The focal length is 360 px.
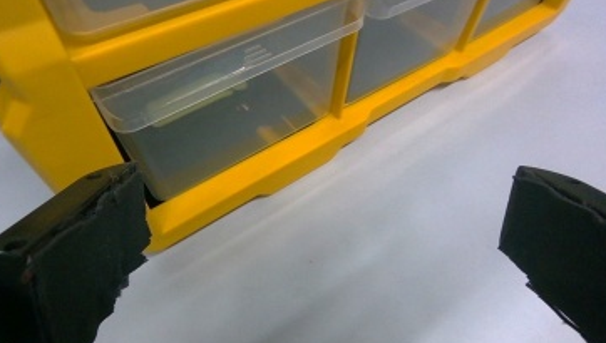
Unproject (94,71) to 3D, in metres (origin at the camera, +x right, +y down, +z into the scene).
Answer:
(-0.062, -0.030, 0.104)

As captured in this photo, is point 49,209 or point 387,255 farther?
point 387,255

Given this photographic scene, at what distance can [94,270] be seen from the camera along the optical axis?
0.067 meters

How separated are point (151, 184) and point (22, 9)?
92 millimetres

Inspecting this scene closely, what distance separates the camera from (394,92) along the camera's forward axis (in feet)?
0.790

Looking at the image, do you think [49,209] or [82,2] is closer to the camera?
[49,209]

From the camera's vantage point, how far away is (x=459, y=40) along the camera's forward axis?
0.866ft

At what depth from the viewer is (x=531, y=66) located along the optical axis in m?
0.303

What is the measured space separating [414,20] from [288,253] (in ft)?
0.487

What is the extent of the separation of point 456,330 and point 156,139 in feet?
0.537

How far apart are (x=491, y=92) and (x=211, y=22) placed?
0.239m

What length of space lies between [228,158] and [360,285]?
0.094 meters

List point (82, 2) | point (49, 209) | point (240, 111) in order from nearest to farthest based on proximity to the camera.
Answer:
1. point (49, 209)
2. point (82, 2)
3. point (240, 111)

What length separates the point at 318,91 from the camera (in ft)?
0.643

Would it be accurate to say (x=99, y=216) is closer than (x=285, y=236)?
Yes

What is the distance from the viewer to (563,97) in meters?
0.282

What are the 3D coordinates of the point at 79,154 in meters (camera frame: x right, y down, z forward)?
(-0.072, -0.005, 0.114)

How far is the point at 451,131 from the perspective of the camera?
0.837 ft

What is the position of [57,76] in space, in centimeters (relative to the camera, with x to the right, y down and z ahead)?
(-6.5, -2.5, 9.3)

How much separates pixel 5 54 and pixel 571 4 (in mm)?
458

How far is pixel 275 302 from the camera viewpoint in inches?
7.10

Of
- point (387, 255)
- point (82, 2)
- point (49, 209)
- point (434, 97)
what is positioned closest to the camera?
point (49, 209)

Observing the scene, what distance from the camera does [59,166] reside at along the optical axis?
11.2 centimetres
